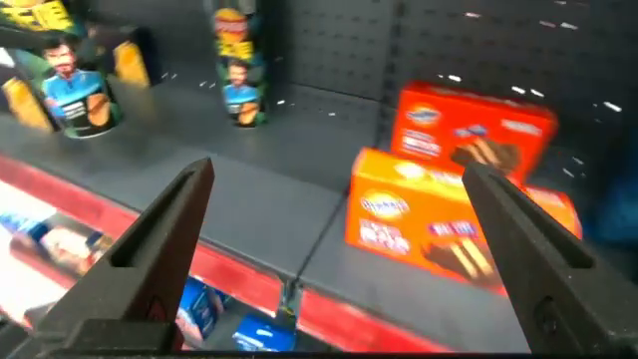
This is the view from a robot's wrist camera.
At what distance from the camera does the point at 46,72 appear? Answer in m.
about 0.36 m
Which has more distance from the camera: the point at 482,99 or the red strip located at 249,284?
the point at 482,99
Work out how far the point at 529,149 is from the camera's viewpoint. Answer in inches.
about 16 in
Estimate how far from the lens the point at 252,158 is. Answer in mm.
about 464 mm
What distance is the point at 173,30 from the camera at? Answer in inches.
about 23 in
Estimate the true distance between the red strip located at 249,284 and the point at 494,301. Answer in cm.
about 24 cm
